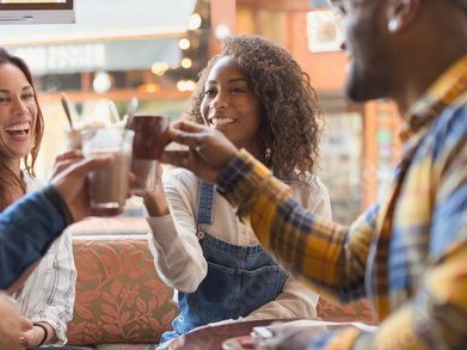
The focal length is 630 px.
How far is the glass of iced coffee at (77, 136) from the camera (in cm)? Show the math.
Opposite edges: (62, 128), (105, 125)
True span ≈ 10.9 cm
Apparent span = √((105 − 62)² + (128 − 125)²) = 43 px
Distance = focal length × true span / apparent span = 630 × 10.9 / 43 = 159.7 cm
